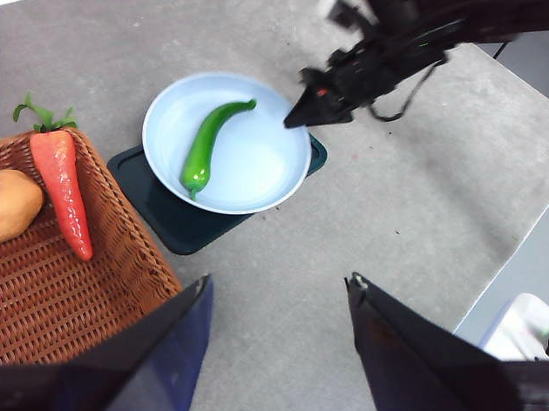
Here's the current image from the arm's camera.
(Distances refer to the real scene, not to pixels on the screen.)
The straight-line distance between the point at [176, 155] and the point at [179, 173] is 30 mm.
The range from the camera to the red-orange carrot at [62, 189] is 407 mm.
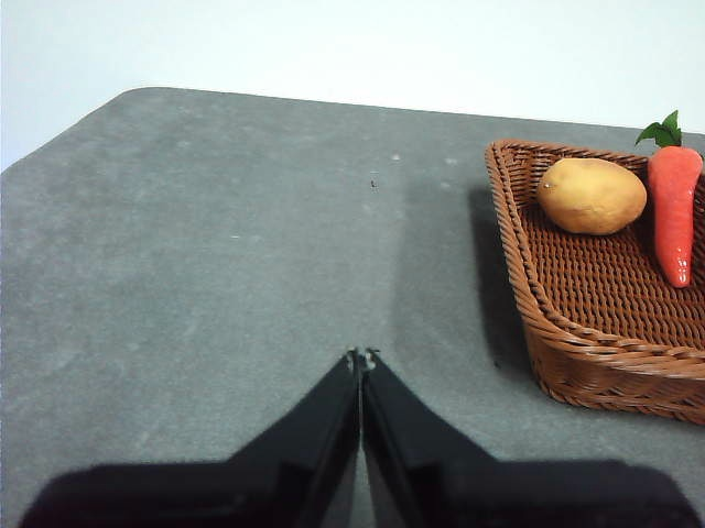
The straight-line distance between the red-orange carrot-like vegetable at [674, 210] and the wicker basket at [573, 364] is 215 mm.
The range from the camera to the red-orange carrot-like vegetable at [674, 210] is 387 mm.
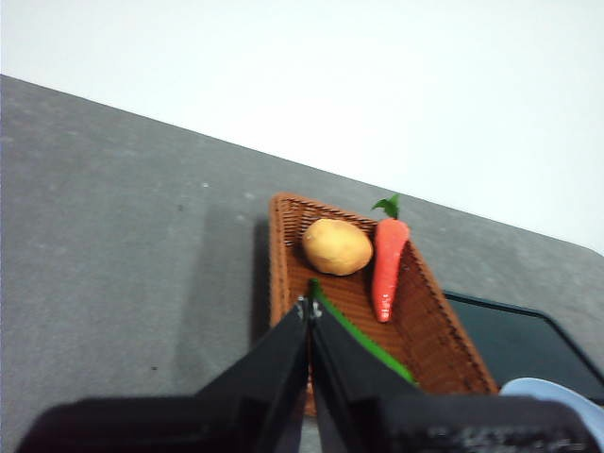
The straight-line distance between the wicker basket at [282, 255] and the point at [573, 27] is 731 mm.
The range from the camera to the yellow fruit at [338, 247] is 456 mm.
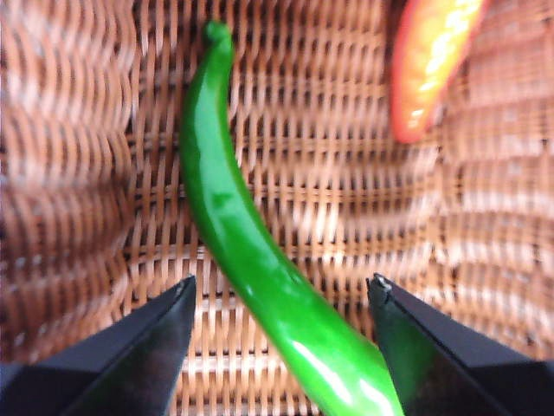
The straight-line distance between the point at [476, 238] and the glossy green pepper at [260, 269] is 89 mm.
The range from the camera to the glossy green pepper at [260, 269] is 132 mm.
